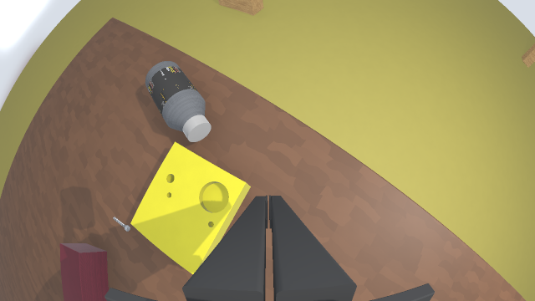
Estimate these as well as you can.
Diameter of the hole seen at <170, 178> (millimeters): 10
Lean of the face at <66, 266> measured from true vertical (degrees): 90
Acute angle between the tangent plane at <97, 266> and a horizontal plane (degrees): 90
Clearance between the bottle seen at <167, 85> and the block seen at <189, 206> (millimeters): 9
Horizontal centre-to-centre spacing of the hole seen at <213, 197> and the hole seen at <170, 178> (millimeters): 55
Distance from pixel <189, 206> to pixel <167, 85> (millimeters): 138
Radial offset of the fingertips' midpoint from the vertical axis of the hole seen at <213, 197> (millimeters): 59
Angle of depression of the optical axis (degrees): 71
